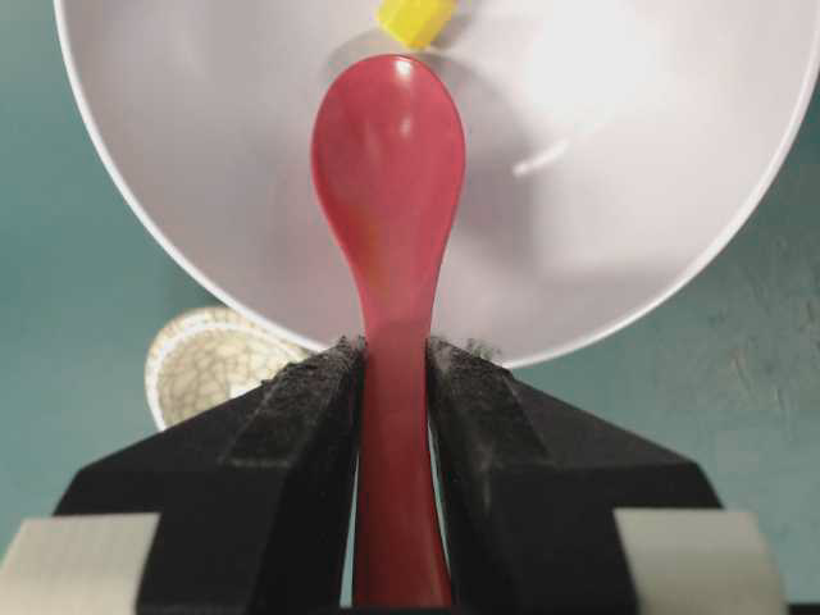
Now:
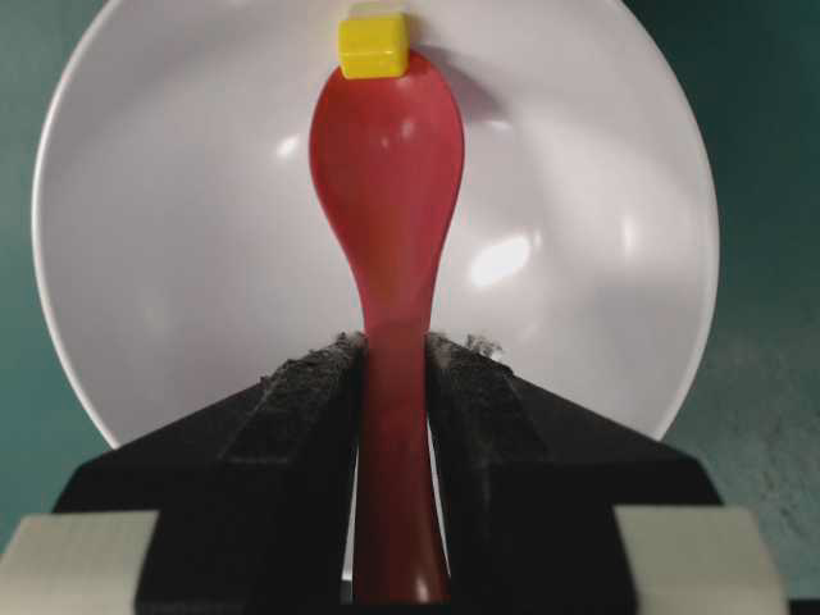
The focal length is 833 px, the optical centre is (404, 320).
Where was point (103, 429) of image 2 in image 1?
[129, 194]
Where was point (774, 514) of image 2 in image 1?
[813, 343]
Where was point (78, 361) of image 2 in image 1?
[102, 114]
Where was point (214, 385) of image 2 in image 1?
[249, 153]
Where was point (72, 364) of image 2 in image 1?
[95, 116]
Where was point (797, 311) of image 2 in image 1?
out of view
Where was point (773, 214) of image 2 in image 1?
out of view
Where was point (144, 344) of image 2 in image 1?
[174, 99]
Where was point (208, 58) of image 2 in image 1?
out of view
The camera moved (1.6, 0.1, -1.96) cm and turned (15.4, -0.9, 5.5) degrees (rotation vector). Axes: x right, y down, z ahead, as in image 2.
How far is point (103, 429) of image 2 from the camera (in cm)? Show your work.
Match in image 1: (129, 194)
Lens distortion: small
Corrected for the turn = (129, 194) rotated by (-15.4, 0.9, -5.5) degrees = (144, 445)
Parallax in x = 144 − 103 = 41 px
Pixels from centre = 144 − 404 = -260 px
Depth = (focal length × move right − pixels from centre × move ahead) / parallax = (833 × 1.6 − (-260) × (-1.96)) / 41 = (1332.8 − 509.6) / 41 = 823.2 / 41 = 20.1 cm
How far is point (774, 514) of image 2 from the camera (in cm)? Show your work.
Match in image 1: (813, 343)
Lens distortion: small
Corrected for the turn = (813, 343) rotated by (-15.4, 0.9, -5.5) degrees = (857, 532)
Parallax in x = 857 − 774 = 83 px
Pixels from centre = 857 − 404 = 453 px
Depth = (focal length × move right − pixels from centre × move ahead) / parallax = (833 × 1.6 − 453 × (-1.96)) / 83 = (1332.8 − (-887.88)) / 83 = 2220.68 / 83 = 26.8 cm
